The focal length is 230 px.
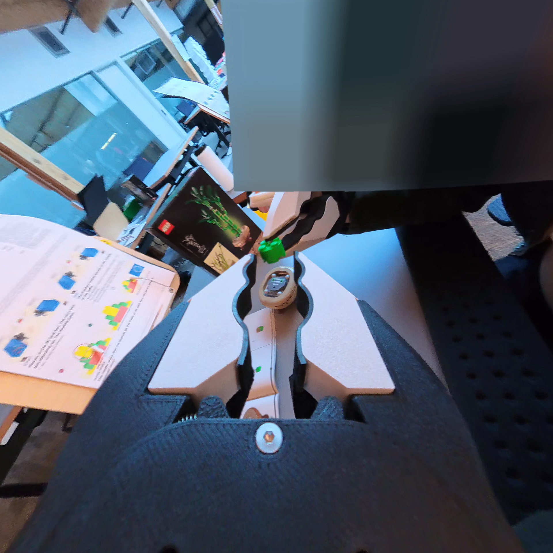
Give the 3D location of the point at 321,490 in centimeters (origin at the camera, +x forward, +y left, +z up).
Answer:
(4.3, -0.8, -4.0)

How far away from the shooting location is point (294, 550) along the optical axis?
0.037m

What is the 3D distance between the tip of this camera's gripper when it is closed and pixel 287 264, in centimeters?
43.7

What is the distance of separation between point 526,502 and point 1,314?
72.1cm

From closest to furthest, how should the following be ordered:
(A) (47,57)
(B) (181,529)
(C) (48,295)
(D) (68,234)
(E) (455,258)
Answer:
1. (B) (181,529)
2. (E) (455,258)
3. (C) (48,295)
4. (D) (68,234)
5. (A) (47,57)

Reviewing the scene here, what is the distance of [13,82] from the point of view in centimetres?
354.1

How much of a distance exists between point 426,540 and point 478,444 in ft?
0.976

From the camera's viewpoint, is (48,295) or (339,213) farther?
(48,295)

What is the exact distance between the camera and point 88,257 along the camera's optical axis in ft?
1.647

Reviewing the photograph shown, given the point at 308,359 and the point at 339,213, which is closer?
the point at 308,359

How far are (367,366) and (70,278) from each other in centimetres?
59.7

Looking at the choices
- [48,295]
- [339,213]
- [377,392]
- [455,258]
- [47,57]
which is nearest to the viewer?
[377,392]

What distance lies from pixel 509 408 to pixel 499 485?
70 mm

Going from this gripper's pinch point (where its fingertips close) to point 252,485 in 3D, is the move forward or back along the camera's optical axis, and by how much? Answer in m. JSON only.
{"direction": "back", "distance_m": 0.109}

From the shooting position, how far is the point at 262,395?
424 mm

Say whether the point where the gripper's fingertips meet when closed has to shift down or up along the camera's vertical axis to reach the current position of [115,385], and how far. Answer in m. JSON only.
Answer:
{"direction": "down", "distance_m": 0.045}

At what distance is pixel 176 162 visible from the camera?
268.4 cm

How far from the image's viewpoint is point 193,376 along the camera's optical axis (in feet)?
0.219

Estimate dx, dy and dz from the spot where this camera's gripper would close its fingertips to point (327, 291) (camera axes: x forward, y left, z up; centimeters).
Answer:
(-5.3, -2.2, -2.1)

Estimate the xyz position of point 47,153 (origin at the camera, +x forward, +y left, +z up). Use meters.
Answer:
(3.743, 3.687, 1.982)

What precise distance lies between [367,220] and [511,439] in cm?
30.2

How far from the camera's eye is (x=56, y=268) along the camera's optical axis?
1.517ft

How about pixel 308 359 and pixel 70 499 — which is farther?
pixel 308 359

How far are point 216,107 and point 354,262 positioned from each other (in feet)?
4.136

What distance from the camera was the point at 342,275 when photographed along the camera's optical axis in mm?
472

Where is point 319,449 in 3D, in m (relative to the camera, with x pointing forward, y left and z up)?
(0.048, -0.009, -0.036)

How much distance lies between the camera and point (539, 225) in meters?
0.299
